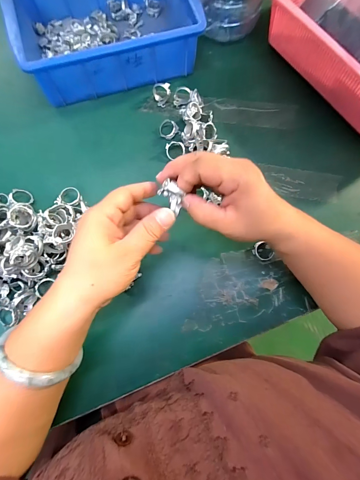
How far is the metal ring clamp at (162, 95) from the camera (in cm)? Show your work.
Opposite edges: (162, 83), (162, 107)
True span ≈ 3.6 cm
Span in the image = 107 − 83 = 24 px
Focal length ≈ 240 px
Depth = focal length × true span / span in the image = 240 × 3.6 / 24 = 36.0 cm
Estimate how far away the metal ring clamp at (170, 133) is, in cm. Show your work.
Opposite edges: (160, 135), (176, 123)
True span ≈ 2.9 cm
Span in the image = √((176 − 160)² + (135 − 123)²) = 20 px
Depth = focal length × true span / span in the image = 240 × 2.9 / 20 = 34.8 cm
